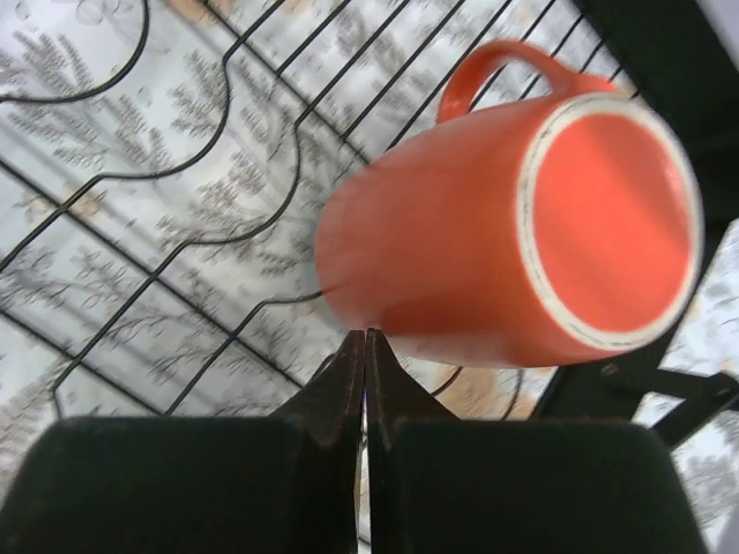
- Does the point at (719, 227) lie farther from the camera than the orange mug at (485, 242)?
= yes
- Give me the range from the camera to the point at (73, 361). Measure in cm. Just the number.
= 17.0
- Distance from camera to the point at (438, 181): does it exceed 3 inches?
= yes
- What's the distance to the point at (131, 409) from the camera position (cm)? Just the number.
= 17.7
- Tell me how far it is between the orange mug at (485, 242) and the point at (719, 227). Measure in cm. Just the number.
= 18.3
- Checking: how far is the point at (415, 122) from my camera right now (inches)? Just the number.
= 8.9
